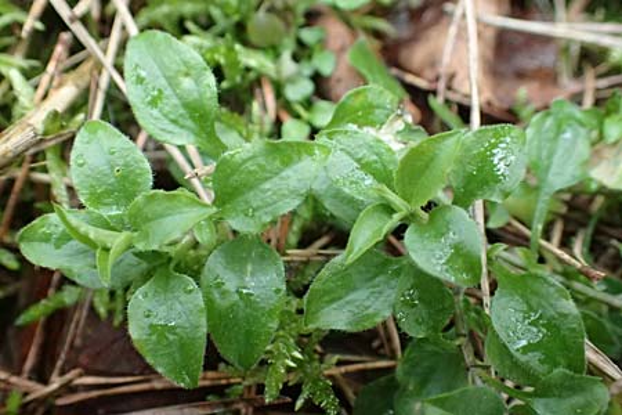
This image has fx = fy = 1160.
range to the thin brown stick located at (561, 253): 19.3 centimeters
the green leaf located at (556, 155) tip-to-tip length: 2.5 centimeters
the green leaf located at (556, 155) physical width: 1.0 centimeters
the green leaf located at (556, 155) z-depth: 19.6 centimeters
